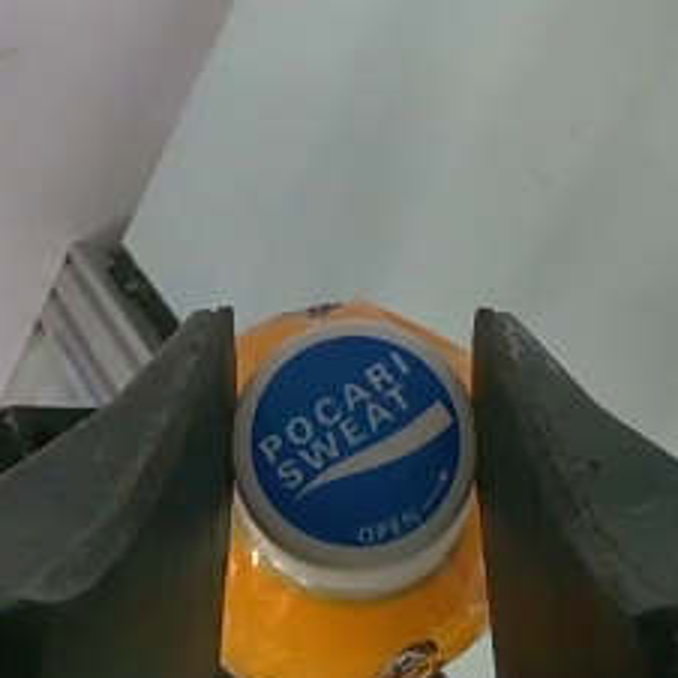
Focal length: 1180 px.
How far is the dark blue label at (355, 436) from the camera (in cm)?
12.9
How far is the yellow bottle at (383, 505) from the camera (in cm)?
12.8
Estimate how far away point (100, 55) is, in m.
0.835
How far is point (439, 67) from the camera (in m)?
0.636
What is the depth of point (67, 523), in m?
0.082
